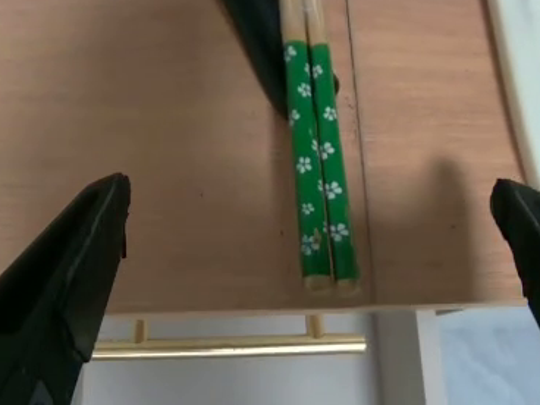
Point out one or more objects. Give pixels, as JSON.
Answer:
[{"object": "black spoon", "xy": [236, 13]}]

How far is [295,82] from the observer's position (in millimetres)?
152

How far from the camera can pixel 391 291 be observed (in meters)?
0.14

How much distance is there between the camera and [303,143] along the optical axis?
0.15 m

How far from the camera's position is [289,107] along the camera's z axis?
5.97 inches

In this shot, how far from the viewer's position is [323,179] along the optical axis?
144 millimetres

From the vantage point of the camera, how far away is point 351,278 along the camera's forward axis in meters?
0.14

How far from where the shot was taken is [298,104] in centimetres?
14.9

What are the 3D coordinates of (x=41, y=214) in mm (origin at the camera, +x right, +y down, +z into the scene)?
(-69, 4, 146)

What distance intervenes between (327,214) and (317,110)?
0.113 ft

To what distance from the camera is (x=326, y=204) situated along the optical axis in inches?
5.58

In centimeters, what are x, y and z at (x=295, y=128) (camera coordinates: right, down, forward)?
(0.8, -2.3, 14.8)
